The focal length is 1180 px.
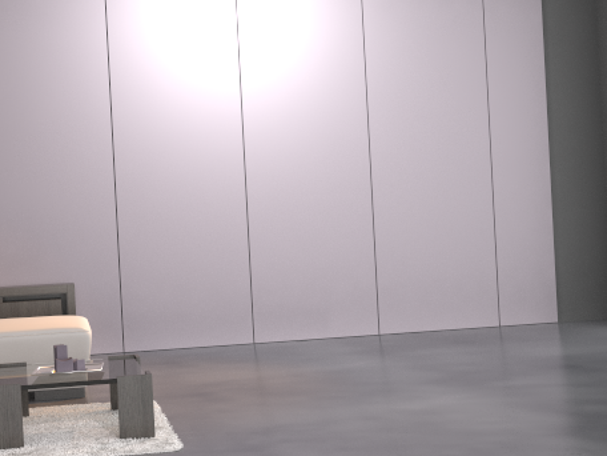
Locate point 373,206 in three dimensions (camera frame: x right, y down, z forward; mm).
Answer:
(549, -172, 9294)

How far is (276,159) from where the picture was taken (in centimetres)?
914

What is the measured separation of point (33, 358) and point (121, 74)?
3135 mm

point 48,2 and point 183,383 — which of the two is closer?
point 183,383

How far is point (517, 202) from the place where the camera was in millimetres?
9532

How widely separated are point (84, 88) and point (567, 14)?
155 inches

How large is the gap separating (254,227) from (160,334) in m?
1.09

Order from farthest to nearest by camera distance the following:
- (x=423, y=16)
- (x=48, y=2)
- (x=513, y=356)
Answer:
1. (x=423, y=16)
2. (x=48, y=2)
3. (x=513, y=356)

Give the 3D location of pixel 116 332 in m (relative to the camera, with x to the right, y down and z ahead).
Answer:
(-1.41, 0.79, 8.87)

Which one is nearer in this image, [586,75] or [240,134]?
[240,134]

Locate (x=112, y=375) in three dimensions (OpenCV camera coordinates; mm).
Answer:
(-835, 643, 5127)

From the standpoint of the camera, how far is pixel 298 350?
8.45 m

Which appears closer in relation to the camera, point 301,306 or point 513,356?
point 513,356

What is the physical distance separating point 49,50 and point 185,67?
3.36 ft

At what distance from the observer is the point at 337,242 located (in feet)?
30.3

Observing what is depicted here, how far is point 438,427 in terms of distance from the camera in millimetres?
4996

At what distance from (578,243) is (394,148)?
173 cm

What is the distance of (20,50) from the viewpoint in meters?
8.75

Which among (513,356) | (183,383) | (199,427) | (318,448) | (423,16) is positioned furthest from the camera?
(423,16)

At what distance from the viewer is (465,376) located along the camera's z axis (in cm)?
657

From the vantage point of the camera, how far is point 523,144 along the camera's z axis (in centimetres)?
956

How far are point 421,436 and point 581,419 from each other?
73cm

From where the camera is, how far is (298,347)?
8651 mm
